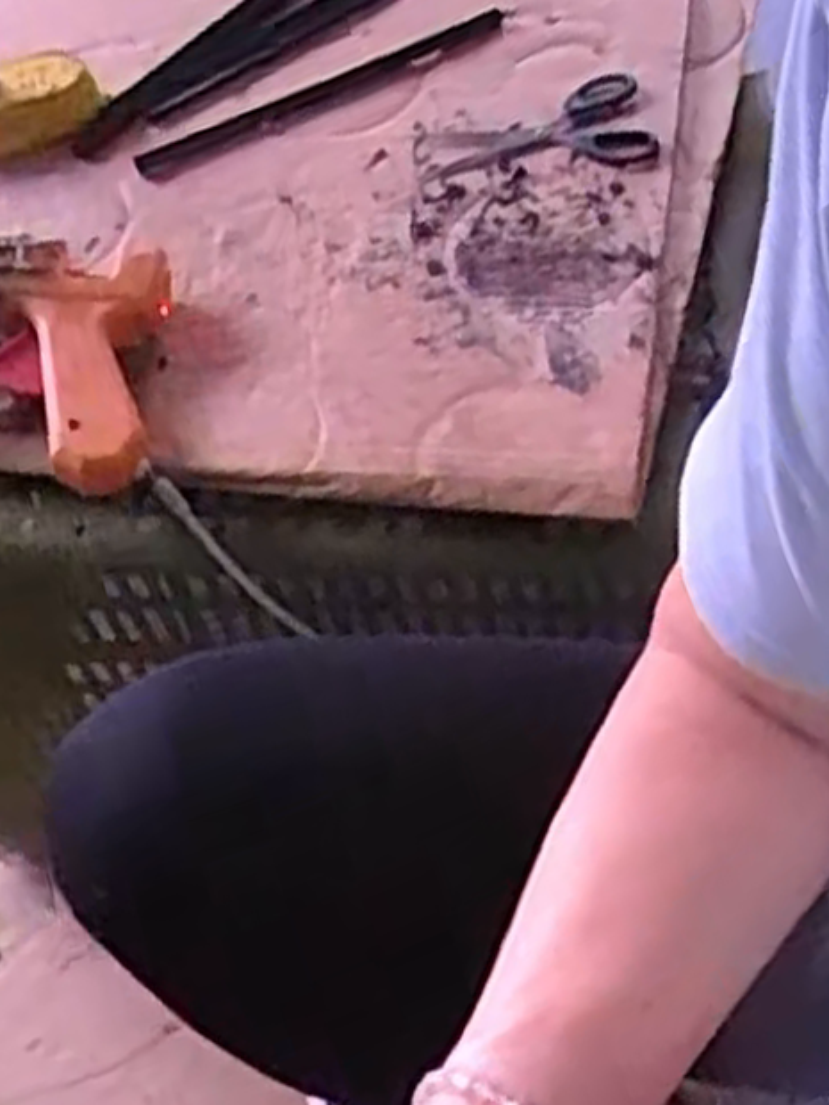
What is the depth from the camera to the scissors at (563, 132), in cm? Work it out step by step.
Edges: (422, 175), (658, 140)
Real size parallel to the image plane: about 14.7 cm
Apparent size = sqrt((658 - 422)^2 + (175 - 140)^2) = 239 px
Focal length: about 1350 px
Distance = focal length * real size / apparent size = 1350 * 14.7 / 239 = 83.0 cm
